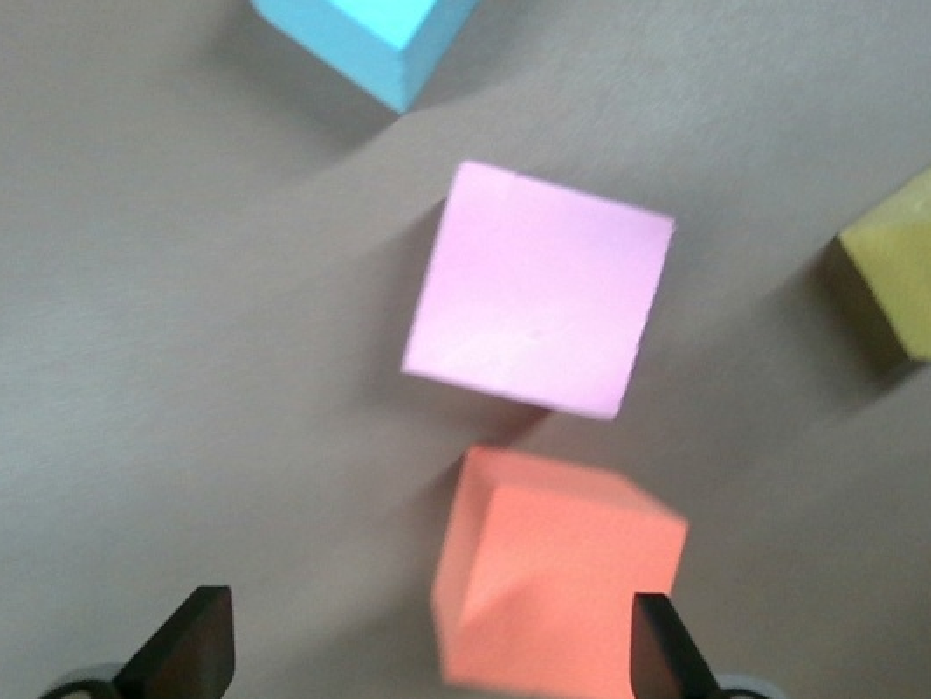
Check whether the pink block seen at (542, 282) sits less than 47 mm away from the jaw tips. No
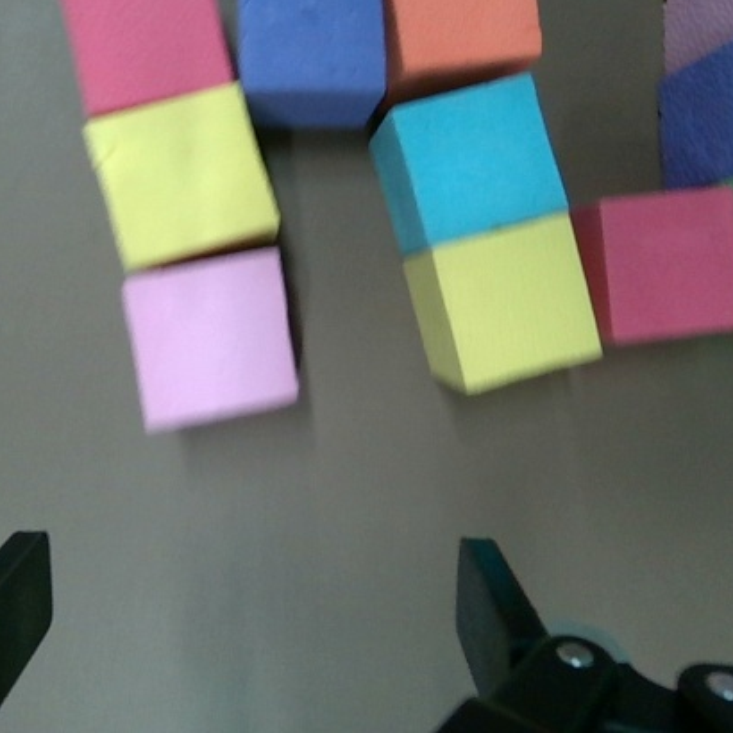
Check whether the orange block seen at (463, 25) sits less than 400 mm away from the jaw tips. Yes
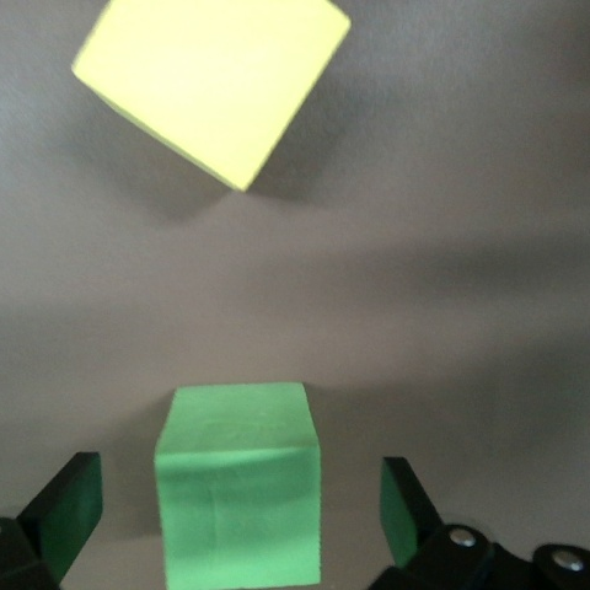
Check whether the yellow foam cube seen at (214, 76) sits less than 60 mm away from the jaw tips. No
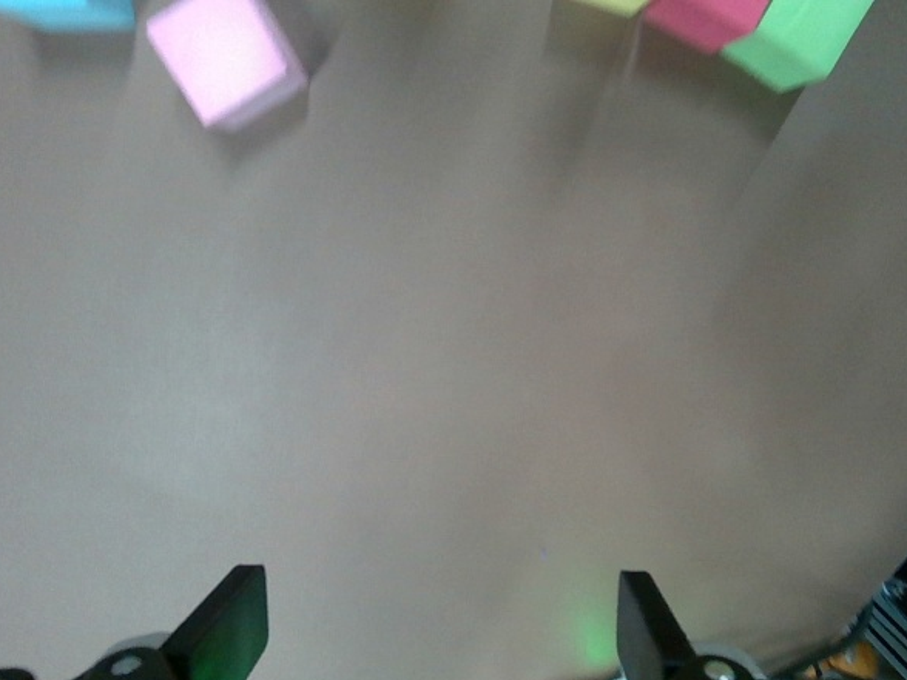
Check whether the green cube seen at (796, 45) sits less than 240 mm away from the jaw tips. No
